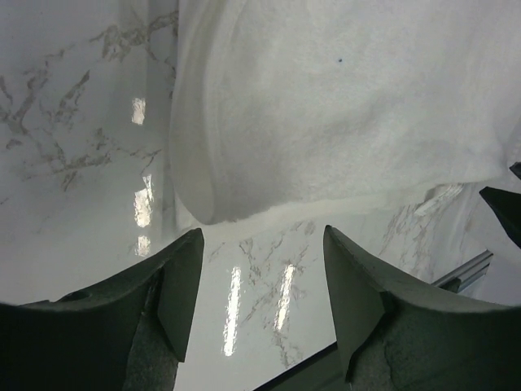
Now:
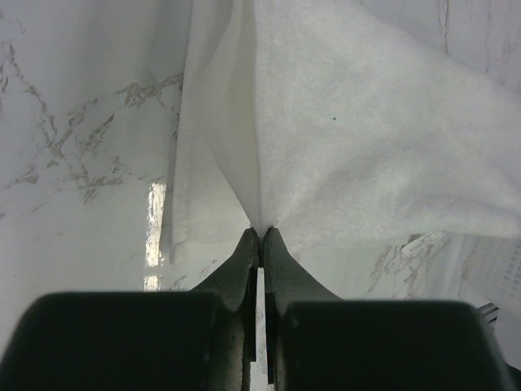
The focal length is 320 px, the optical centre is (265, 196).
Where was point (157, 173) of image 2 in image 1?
[153, 146]
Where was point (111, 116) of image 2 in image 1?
[86, 73]
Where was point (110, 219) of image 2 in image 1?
[99, 207]
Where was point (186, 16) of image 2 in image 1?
out of view
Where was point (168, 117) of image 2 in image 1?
[162, 73]
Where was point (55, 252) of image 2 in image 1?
[36, 253]
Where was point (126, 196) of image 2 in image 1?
[117, 177]
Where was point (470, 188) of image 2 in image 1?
[491, 141]
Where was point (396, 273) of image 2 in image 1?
[407, 232]
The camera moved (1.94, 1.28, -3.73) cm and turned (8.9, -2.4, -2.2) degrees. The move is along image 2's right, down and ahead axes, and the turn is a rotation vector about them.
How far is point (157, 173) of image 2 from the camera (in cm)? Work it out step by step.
Same point in image 1: (153, 146)
Lens distortion: small
Corrected for the turn = (153, 146) rotated by (-8.9, 2.4, 2.2) degrees = (170, 193)
Shift in y = 193 − 173 = 20 px
Pixels from centre = 193 − 196 = -3 px
Depth = (focal length × move down − pixels from centre × move ahead) ÷ shift = (320 × 1.28 − (-3) × (-3.73)) ÷ 20 = (409.6 − 11.19) ÷ 20 = 398.41 ÷ 20 = 19.9 cm
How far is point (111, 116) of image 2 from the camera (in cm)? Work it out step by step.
Same point in image 1: (86, 73)
Lens distortion: small
Corrected for the turn = (86, 73) rotated by (-8.9, 2.4, 2.2) degrees = (114, 123)
Shift in y = 123 − 116 = 7 px, too small to triangulate
Depth ≈ 18.3 cm
